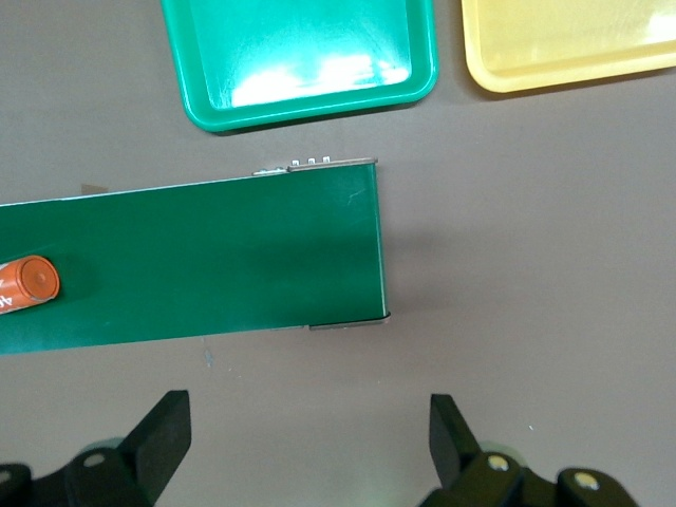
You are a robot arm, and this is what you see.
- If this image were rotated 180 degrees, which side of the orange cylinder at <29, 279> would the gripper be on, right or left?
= left
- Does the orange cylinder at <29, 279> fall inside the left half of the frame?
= yes
